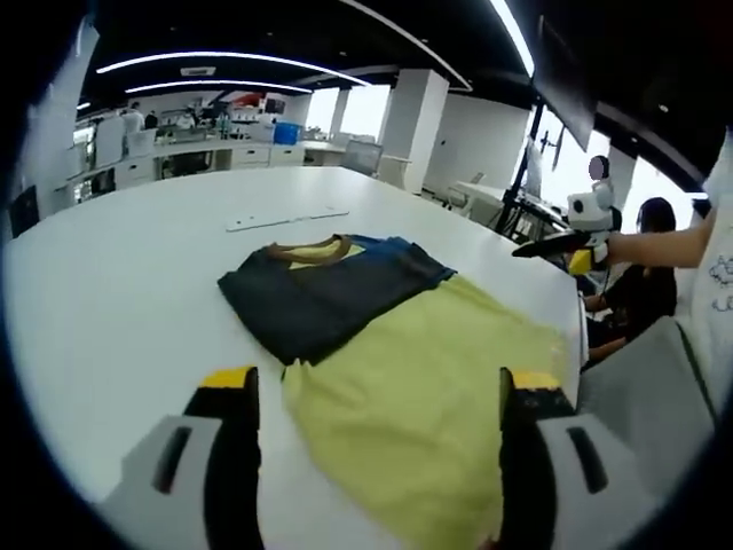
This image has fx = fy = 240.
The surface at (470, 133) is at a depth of 424.0 centimetres.
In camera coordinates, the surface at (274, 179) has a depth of 74.7 centimetres.
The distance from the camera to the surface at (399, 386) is 19.5 centimetres.
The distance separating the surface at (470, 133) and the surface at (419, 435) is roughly 539.2 centimetres.
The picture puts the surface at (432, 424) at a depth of 16.5 centimetres.
